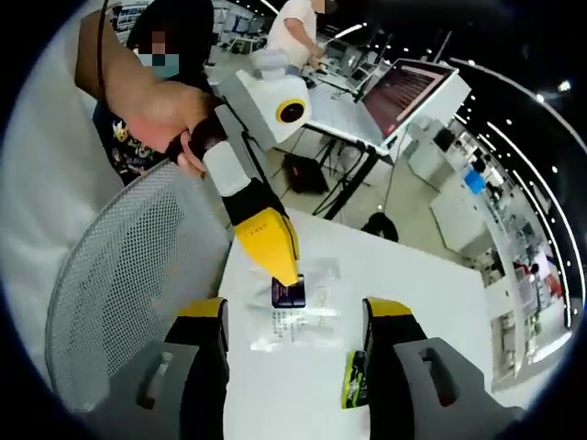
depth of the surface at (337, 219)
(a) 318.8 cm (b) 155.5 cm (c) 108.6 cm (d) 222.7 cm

(b) 155.5 cm

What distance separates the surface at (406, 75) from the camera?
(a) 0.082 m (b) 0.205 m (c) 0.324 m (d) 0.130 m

(c) 0.324 m

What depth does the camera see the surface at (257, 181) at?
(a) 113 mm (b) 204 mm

(a) 113 mm

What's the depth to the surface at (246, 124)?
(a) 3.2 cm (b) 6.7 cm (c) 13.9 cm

(c) 13.9 cm

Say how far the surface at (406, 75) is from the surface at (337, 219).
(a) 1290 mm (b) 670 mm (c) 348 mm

(a) 1290 mm

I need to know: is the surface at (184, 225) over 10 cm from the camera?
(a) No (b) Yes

(b) Yes

